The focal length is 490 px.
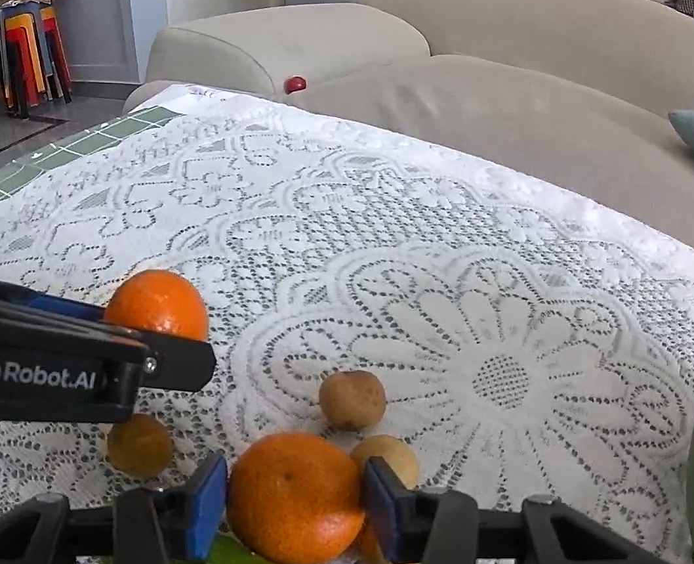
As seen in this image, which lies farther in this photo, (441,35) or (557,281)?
(441,35)

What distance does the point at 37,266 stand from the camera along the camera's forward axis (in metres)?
0.294

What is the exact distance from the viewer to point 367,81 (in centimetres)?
70.0

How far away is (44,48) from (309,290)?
2.580 meters

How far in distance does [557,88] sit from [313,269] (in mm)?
702

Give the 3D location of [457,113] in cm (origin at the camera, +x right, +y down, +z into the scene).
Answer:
(14.3, -21.7, 59.4)

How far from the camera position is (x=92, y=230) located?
0.333 m

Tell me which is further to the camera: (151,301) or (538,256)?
(538,256)

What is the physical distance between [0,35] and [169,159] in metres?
2.475

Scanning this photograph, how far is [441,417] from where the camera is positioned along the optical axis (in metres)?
0.212

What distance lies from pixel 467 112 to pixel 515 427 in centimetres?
48.6

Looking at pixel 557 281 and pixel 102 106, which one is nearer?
pixel 557 281

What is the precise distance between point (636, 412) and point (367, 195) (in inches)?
9.90

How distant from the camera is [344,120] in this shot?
54.4cm

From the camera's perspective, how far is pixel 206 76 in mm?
744

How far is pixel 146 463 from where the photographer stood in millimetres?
167

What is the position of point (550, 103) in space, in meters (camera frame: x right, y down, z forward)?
(0.307, -0.274, 0.661)

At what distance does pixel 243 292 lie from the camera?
10.91 inches

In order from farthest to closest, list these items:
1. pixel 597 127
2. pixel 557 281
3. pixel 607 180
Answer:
pixel 597 127
pixel 607 180
pixel 557 281

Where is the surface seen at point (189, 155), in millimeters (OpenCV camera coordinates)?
(-147, -124, 444)

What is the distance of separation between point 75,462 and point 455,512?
0.170 metres

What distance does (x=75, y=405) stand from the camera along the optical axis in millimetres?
89

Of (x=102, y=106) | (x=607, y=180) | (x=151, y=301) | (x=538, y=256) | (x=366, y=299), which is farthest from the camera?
(x=102, y=106)
